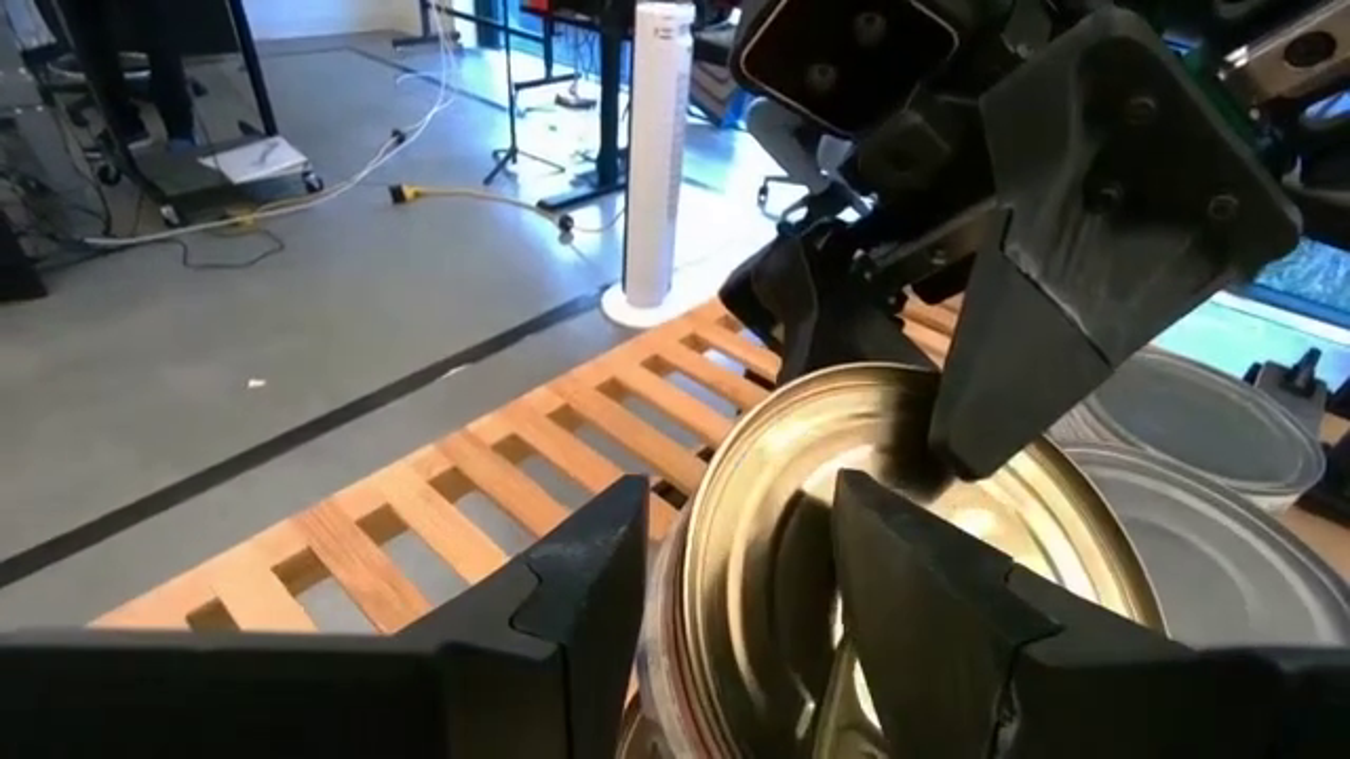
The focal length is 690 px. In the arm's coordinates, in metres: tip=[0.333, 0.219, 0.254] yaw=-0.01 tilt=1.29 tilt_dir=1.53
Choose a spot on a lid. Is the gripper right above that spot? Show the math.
Lid: at (840, 420)
Spot straight below the gripper: (742, 514)
Gap right in the picture ~ 0.019 m
Gap up in the picture ~ 0.020 m
Picture right, in the arm's axes = (cos(yaw), sin(yaw)) = (cos(-0.01), sin(-0.01)) = (1.000, -0.010)
Picture up, in the arm's axes = (-sin(yaw), cos(yaw)) = (0.010, 1.000)
Move = gap right * picture right + gap up * picture up = 0.019 * (1.000, -0.010) + 0.020 * (0.010, 1.000) = (0.019, 0.020) m
Target = tip + move = (0.333, 0.219) + (0.019, 0.020) = (0.352, 0.239) m
Length of the move = sqrt(0.019**2 + 0.020**2) = 0.028 m
Lined up (within 0.02 m)? 0.028 >= 0.02, so no
